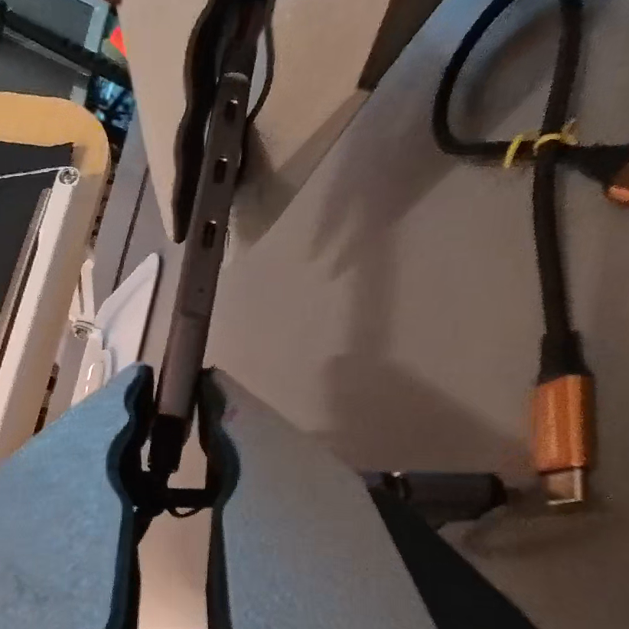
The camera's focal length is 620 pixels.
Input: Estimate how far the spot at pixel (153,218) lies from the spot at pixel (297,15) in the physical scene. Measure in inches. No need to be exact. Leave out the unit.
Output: 16
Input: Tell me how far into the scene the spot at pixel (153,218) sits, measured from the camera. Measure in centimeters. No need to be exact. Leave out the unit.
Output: 55
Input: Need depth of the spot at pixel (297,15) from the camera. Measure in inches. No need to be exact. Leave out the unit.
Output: 6
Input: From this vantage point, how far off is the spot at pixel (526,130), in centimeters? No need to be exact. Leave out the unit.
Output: 21
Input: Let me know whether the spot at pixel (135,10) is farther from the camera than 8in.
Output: No.
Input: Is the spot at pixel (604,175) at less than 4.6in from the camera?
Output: No.
